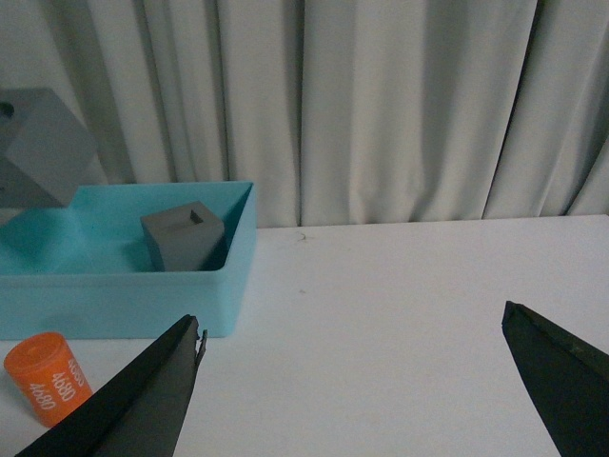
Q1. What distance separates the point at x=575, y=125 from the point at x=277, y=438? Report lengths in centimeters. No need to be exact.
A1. Estimated: 60 centimetres.

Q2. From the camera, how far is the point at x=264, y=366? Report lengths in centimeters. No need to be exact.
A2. Depth: 41 centimetres.

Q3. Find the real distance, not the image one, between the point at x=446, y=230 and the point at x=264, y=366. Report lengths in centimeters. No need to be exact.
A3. Straight line: 39 centimetres.

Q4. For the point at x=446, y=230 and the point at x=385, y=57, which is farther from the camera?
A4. Farther: the point at x=446, y=230

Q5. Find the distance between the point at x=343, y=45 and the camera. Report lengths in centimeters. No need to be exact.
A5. The depth is 49 centimetres.

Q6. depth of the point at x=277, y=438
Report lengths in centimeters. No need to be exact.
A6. The camera is 34 centimetres from the point at x=277, y=438.

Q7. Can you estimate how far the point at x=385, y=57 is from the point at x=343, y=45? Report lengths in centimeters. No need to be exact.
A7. Roughly 7 centimetres.

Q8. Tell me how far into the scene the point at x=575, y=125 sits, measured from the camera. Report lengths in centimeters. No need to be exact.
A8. About 57 centimetres.

